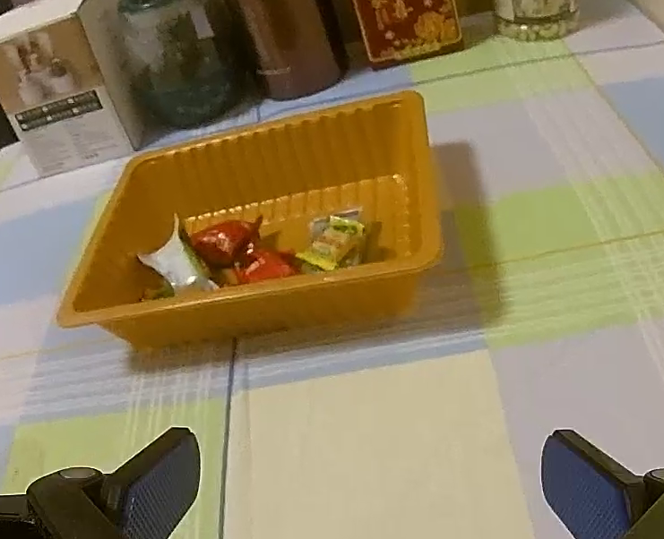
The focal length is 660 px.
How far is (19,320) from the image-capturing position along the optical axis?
566 millimetres

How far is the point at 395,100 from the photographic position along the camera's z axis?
537 mm

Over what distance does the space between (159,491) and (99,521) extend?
2.8cm

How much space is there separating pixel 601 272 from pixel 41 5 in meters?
0.636

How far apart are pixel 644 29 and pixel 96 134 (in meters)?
0.626

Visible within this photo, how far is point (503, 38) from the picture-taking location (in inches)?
27.98

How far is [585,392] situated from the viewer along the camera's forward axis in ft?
1.213

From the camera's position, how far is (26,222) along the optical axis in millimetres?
690

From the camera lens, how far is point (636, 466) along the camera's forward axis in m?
0.326

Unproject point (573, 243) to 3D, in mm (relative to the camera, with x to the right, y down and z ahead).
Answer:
(173, -19, 461)

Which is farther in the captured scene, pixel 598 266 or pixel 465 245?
pixel 465 245

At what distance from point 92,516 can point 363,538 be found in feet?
0.951

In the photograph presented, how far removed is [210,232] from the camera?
53.3 centimetres

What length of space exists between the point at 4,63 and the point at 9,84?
2.7 cm

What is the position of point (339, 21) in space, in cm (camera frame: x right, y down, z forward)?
(0.6, -29.0, 75.3)

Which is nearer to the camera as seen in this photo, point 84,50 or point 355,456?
point 355,456

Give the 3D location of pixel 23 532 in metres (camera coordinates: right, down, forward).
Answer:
(-0.044, 0.037, 0.082)

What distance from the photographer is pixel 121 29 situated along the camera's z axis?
0.705m

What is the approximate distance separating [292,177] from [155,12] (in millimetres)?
252

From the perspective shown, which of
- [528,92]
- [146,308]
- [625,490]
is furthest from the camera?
[528,92]

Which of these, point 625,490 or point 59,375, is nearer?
point 625,490

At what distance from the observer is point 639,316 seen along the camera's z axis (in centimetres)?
39.7

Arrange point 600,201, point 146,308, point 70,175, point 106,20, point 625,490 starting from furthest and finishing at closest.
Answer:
point 70,175
point 106,20
point 600,201
point 146,308
point 625,490
